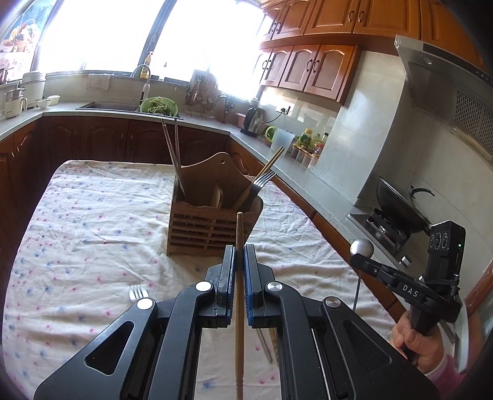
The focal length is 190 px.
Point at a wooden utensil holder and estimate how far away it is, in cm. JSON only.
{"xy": [199, 230], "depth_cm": 30.9}
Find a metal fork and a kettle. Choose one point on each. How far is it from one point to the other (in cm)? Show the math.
Metal fork: at (264, 178), depth ≈ 34.8 cm
Kettle: at (252, 122), depth ≈ 142.2 cm
Difference in the image plane ≈ 59.0 cm
Depth difference = 142.2 − 34.8 = 107.4 cm
Straight-line distance = √(difference in the image plane² + depth difference²) = √(59.0² + 107.4²) = 122.5 cm
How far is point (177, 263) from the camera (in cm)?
31.5
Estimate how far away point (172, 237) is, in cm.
30.4
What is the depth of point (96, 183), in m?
0.404
